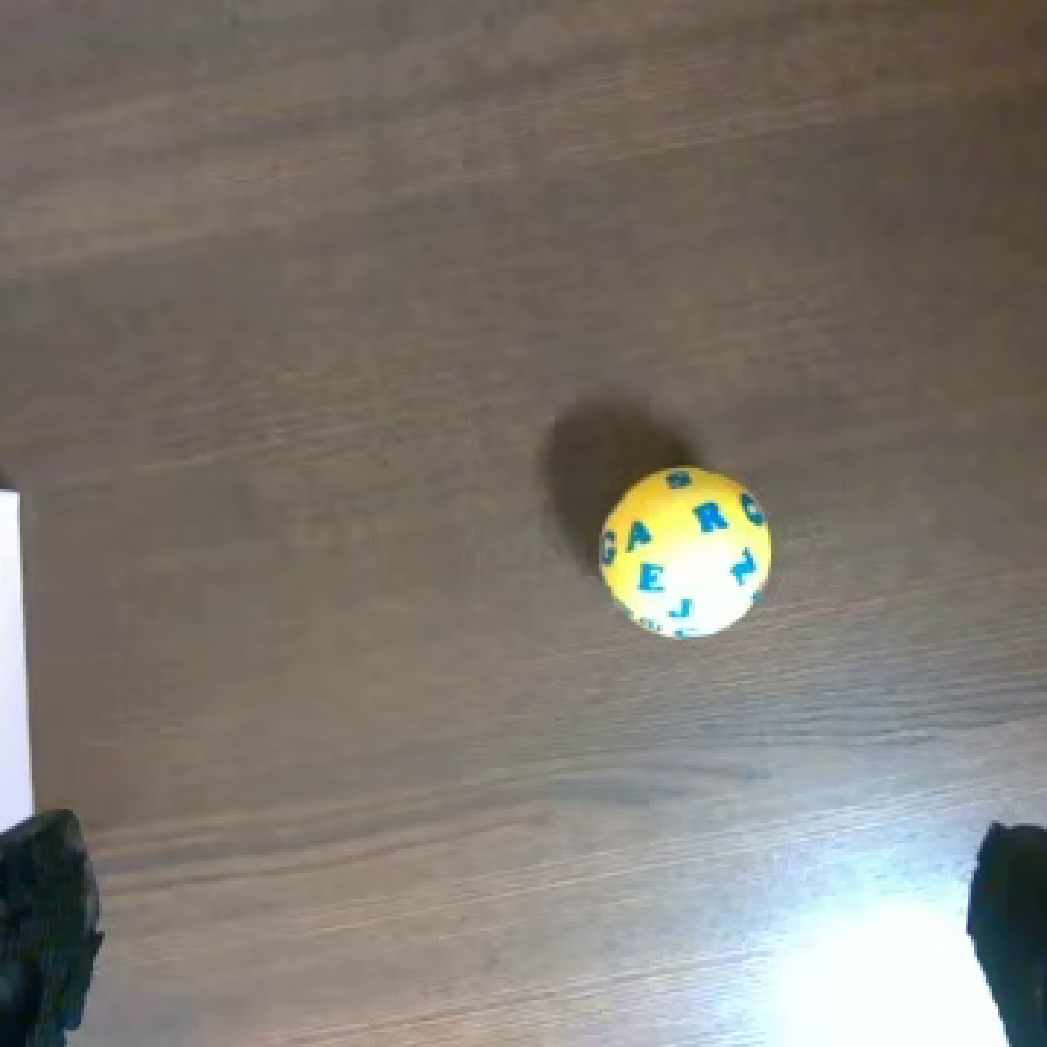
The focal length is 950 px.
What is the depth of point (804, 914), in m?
0.403
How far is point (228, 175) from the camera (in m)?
0.407
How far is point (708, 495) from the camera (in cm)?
34.8
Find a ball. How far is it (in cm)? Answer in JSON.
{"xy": [687, 524], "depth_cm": 34.3}
